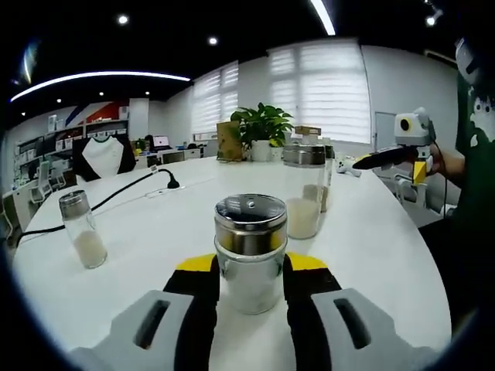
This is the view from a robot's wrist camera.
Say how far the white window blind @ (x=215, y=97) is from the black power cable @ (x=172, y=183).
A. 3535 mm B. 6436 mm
A. 3535 mm

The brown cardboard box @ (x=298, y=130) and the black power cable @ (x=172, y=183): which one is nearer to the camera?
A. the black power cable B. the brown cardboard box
A. the black power cable

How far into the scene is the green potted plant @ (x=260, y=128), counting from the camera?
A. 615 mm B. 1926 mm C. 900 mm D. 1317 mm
C. 900 mm

